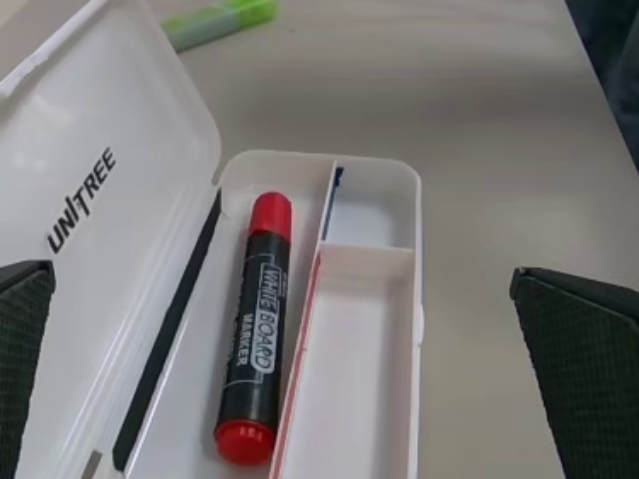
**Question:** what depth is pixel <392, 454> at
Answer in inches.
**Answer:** 8.1 inches, roughly.

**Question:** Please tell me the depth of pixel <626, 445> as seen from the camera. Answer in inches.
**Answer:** About 3.1 inches from the camera.

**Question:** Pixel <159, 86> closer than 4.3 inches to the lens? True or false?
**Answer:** false

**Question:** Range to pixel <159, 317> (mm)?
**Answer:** Estimated at 234 millimeters.

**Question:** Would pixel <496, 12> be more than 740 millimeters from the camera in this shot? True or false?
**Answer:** false

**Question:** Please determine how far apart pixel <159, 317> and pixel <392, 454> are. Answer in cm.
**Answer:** Close to 9.1 centimeters.

